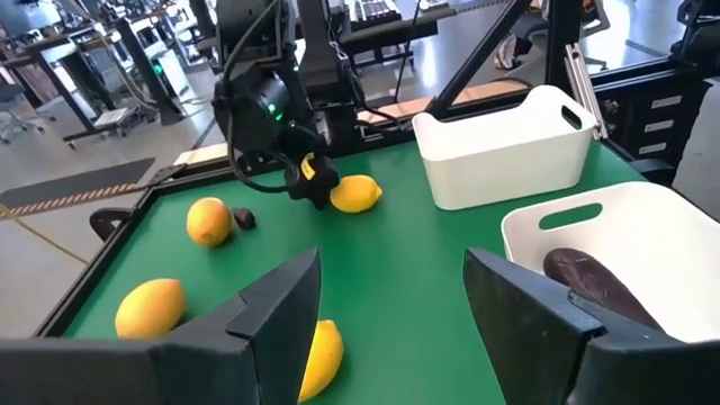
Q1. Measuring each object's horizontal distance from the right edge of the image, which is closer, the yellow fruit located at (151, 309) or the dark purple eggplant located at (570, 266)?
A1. The dark purple eggplant

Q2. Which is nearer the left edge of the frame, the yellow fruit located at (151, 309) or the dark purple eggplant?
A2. The yellow fruit

